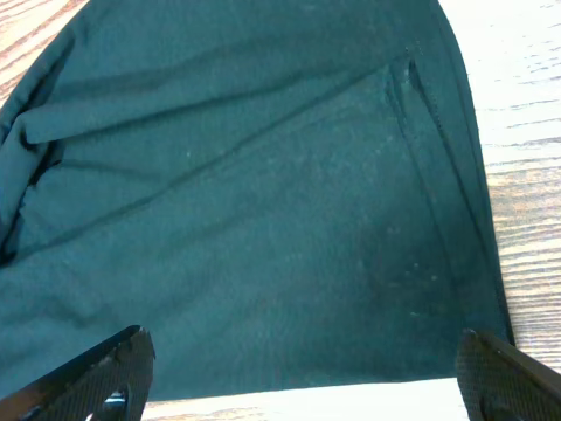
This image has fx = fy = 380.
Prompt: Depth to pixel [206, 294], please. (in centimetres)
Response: Estimated at 26.2 cm.

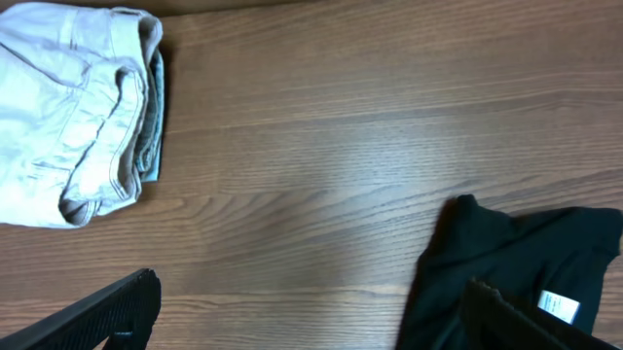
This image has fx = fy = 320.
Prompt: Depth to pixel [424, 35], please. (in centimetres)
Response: Estimated at 41.0 cm.

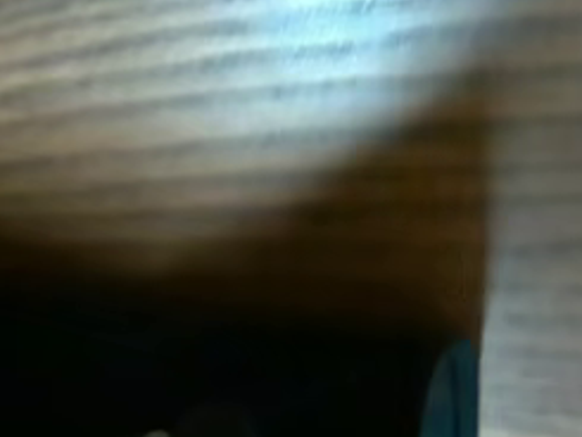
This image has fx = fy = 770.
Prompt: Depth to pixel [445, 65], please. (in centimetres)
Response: Estimated at 17.6 cm.

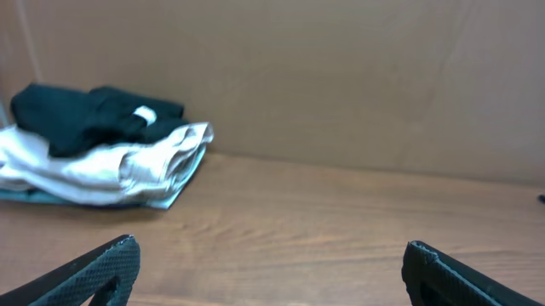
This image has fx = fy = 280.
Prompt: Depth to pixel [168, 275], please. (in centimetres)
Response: Estimated at 32.0 cm.

